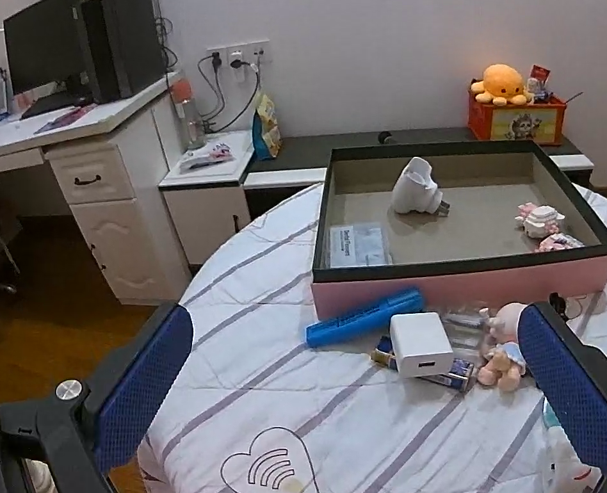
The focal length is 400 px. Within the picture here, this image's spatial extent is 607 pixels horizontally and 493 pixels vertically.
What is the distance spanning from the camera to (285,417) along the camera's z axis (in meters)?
0.279

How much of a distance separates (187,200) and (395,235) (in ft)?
3.304

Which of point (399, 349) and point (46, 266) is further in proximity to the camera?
point (46, 266)

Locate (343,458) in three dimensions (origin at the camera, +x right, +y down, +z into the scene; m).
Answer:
(0.023, 0.148, 0.245)

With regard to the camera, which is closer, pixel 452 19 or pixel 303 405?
pixel 303 405

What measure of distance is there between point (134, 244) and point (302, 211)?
3.115 ft

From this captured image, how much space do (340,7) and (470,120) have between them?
2.143ft

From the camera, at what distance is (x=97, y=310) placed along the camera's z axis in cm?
145.5

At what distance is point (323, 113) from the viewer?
4.730ft

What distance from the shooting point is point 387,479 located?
22.7 centimetres

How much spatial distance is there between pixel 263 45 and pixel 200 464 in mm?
1378

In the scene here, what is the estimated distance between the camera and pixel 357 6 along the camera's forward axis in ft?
3.860

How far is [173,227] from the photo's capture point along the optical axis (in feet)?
4.508

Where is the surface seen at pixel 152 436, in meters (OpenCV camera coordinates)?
(-0.127, 0.158, 0.281)

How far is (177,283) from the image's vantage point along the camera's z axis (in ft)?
4.601

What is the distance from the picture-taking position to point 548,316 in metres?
0.091

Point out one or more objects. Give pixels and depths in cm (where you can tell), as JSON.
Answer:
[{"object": "round striped table", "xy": [362, 443], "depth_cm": 25.3}, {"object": "clear packet", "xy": [357, 246]}, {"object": "blue comb", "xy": [362, 325], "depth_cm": 31.8}, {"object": "white desk", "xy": [61, 146], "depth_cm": 103.9}, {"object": "white plug", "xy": [416, 189], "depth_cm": 42.2}, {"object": "pink box", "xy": [463, 281], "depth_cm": 31.2}]
